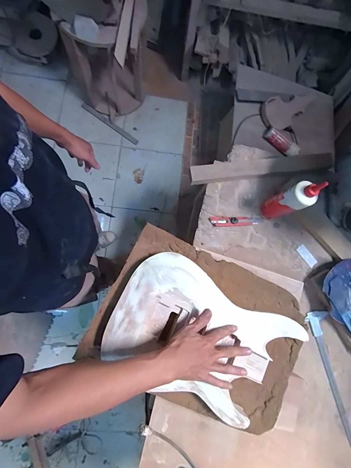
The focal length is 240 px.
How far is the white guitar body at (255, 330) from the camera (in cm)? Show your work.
Edge pixels: (118, 299), (261, 383)
Real span across the line of sight ≈ 37.9 cm
Span in pixels = √((261 − 118)² + (383 − 299)²) = 166 px
Distance = focal length × real span ÷ span in pixels = 240 × 37.9 ÷ 166 = 54.8 cm
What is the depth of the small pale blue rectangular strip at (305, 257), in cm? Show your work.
Edge pixels: (298, 246), (314, 265)
Real span across the line of sight ≈ 8.1 cm
Span in pixels = √((314 − 298)² + (265 − 246)²) = 25 px
Distance = focal length × real span ÷ span in pixels = 240 × 8.1 ÷ 25 = 77.8 cm
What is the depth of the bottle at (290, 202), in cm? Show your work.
Edge pixels: (260, 212), (328, 183)
Real span across the line of sight ≈ 20.5 cm
Span in pixels = √((328 − 260)² + (212 − 183)²) = 74 px
Distance = focal length × real span ÷ span in pixels = 240 × 20.5 ÷ 74 = 66.5 cm
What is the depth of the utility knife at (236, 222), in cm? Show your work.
Edge pixels: (208, 220), (264, 220)
Real span across the line of sight ≈ 17.3 cm
Span in pixels = 264 − 208 = 56 px
Distance = focal length × real span ÷ span in pixels = 240 × 17.3 ÷ 56 = 74.1 cm
